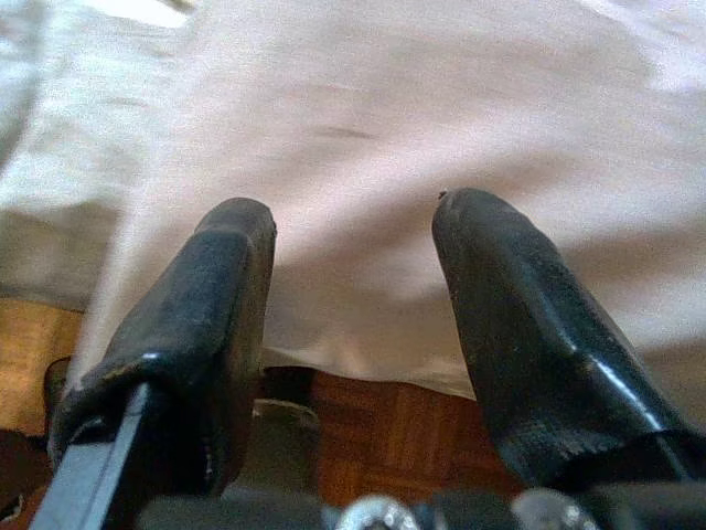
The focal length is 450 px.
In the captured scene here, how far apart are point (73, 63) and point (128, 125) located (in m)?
0.053

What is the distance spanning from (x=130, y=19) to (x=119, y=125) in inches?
2.49

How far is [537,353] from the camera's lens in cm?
5.9

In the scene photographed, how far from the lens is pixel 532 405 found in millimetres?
62

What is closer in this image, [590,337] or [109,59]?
[590,337]

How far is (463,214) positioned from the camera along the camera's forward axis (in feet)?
0.274

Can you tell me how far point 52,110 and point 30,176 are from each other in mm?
37

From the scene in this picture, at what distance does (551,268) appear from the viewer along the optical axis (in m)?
0.064

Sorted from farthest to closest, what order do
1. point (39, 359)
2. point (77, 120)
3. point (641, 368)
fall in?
point (39, 359)
point (77, 120)
point (641, 368)

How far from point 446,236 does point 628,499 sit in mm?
53

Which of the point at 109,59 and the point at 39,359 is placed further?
the point at 39,359

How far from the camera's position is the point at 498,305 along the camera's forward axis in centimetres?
6.8

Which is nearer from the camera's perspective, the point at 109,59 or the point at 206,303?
the point at 206,303

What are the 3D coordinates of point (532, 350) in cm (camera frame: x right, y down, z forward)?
(2.4, 1.2, 6.0)

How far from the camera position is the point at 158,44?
0.239 metres

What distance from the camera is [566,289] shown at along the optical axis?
0.061 m

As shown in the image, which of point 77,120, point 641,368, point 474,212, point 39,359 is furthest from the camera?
point 39,359

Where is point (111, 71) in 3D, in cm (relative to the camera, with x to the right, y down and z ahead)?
(-13.6, -10.6, 24.4)

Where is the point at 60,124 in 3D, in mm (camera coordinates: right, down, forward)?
(-160, -75, 237)

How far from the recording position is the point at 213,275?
0.205 ft

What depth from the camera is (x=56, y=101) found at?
0.785ft

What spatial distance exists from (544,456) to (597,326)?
0.065 feet
